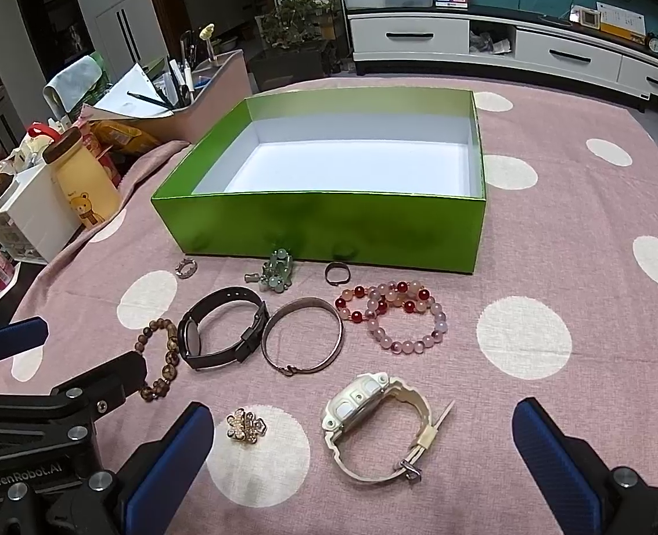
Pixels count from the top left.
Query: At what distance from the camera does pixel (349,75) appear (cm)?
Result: 178.2 cm
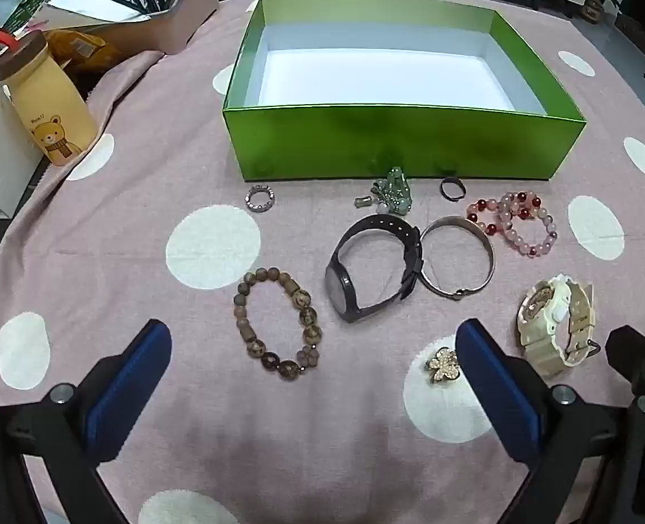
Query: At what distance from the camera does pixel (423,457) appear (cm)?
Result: 17.7 cm
